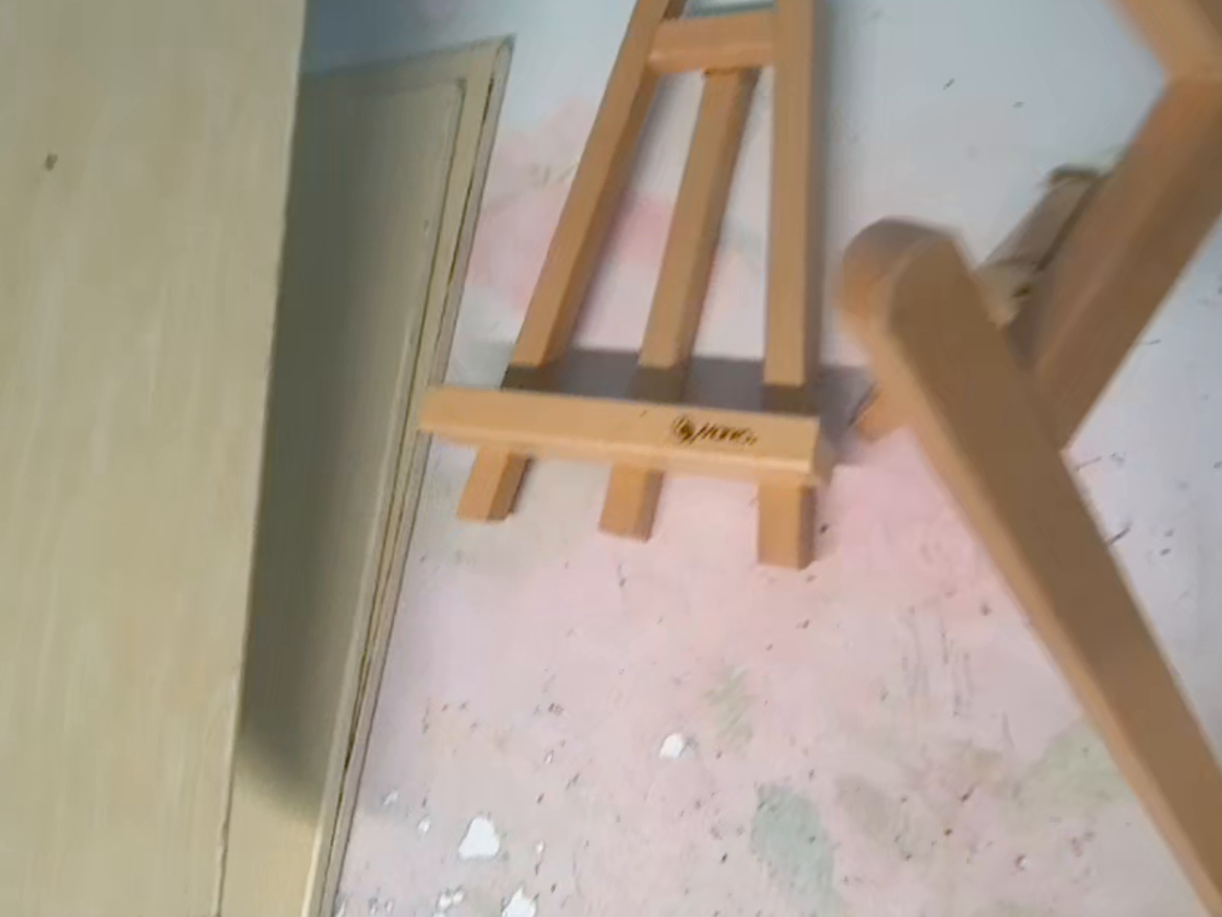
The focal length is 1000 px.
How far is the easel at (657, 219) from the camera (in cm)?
45.0
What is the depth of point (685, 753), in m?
0.419
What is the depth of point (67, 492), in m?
0.380
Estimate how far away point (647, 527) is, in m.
0.450
